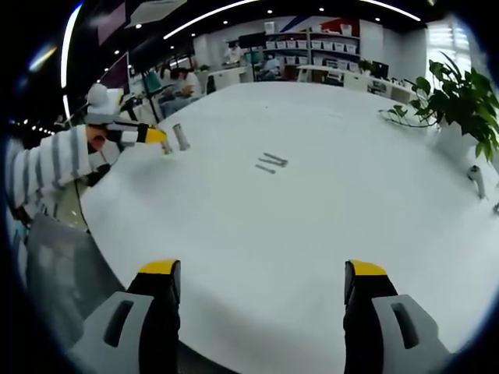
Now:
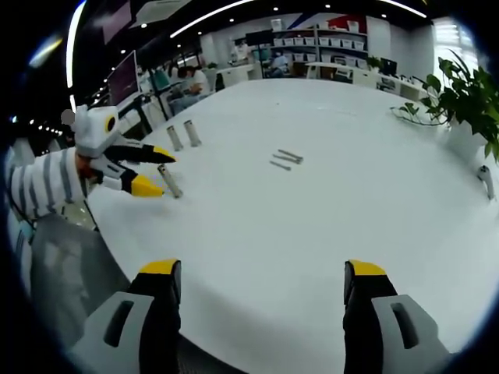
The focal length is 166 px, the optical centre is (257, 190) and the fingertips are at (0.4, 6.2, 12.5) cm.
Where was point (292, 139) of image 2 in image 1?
[280, 142]
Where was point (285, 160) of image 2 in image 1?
[270, 163]
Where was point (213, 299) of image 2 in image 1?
[209, 302]
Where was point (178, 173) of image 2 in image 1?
[168, 177]
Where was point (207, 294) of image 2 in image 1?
[203, 296]
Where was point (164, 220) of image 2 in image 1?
[155, 223]
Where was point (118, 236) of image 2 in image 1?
[111, 238]
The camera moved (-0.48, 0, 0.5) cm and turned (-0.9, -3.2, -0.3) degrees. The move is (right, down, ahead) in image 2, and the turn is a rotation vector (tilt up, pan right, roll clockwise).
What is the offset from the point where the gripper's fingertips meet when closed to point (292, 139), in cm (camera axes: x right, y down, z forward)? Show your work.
Same point in image 1: (280, 142)
Lens distortion: small
Corrected for the turn = (280, 142) rotated by (0.9, 3.2, 0.3) degrees = (290, 139)
Shift in x = 290 - 292 = -2 px, too small to triangulate
Depth ≈ 31.6 cm
Right of the camera ≈ 7.0 cm
Down from the camera ≈ -10.3 cm
Offset = (right, down, depth) - fingertips = (7.0, -10.3, 31.6) - (0.4, 6.2, 12.5) = (6.6, -16.5, 19.1) cm
Would the fingertips close on that exact spot? no
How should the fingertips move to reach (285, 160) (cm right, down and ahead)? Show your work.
Same point in image 1: (270, 163)
Lens distortion: small
Corrected for the turn = (270, 163) rotated by (0.9, 3.2, 0.3) degrees = (280, 160)
Shift in x = 280 - 285 = -5 px, too small to triangulate
Depth ≈ 27.2 cm
Right of the camera ≈ 4.7 cm
Down from the camera ≈ -5.1 cm
Offset = (right, down, depth) - fingertips = (4.7, -5.1, 27.2) - (0.4, 6.2, 12.5) = (4.3, -11.3, 14.7) cm
Would the fingertips close on that exact spot? no
